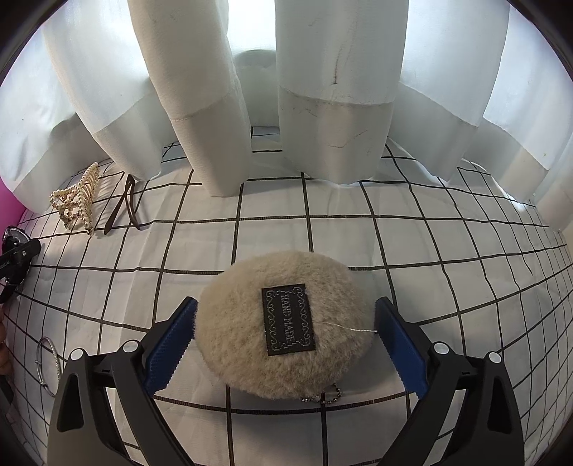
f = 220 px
Camera distance of the point at column 230, row 259 in m? A rough figure will do.
0.12
Tell me the distance between the camera and the point at column 142, row 198. (Unit: m) A rough figure will do.
0.15
What's the range from the camera to the point at column 268, row 236 in m? A rough figure will do.
0.13
From the camera's point of view, which is nearer: the point at column 168, row 305 or the point at column 431, row 230?
point at column 168, row 305
From the camera, how far is the point at column 152, row 213 in m? A rough figure will do.
0.14
Estimate how far from the lens the point at column 177, row 251 is. (Unit: m) A rough figure will do.
0.12
Based on this photo, what's the distance between the point at column 168, row 305 and the point at column 431, row 230 in m? A rough figure will do.
0.18
